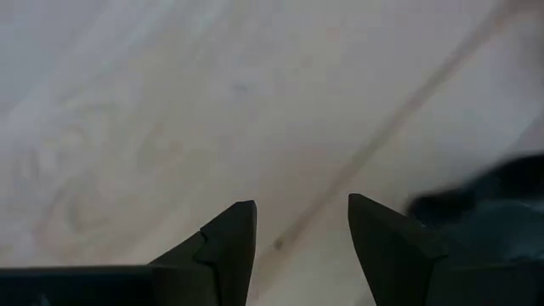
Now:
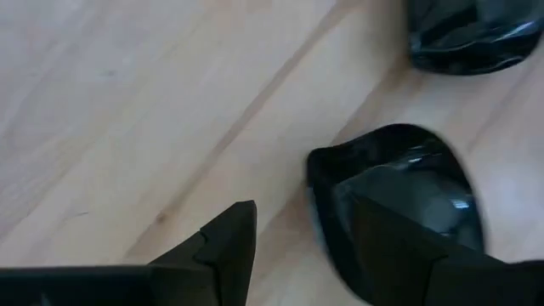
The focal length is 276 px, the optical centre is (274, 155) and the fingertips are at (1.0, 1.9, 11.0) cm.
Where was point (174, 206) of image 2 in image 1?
[292, 235]
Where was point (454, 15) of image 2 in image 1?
out of view
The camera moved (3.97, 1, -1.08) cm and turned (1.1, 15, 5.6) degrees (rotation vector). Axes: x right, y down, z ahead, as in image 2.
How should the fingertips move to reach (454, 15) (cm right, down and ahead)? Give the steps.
Match in image 1: out of view, so can't triangulate
Depth ≈ 13.5 cm
Right of the camera = (x - centre x) × depth / focal length = (454 - 274) × 13.5 / 276 = 8.8 cm
Down from the camera = (y - centre y) × depth / focal length = (15 - 155) × 13.5 / 276 = -6.8 cm
Offset = (right, down, depth) - fingertips = (8.8, -6.8, 13.5) - (1.0, 1.9, 11.0) = (7.8, -8.7, 2.5) cm
Between the fingers? no
